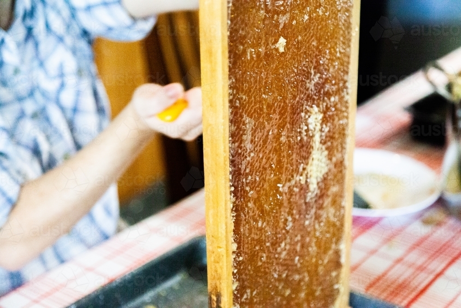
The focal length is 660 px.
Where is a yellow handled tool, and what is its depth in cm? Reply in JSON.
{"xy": [173, 111], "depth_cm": 120.6}
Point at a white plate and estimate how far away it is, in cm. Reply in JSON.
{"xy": [395, 170], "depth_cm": 138.5}
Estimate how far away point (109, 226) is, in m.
1.57
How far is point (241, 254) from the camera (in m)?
0.92
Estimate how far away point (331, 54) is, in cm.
96.2
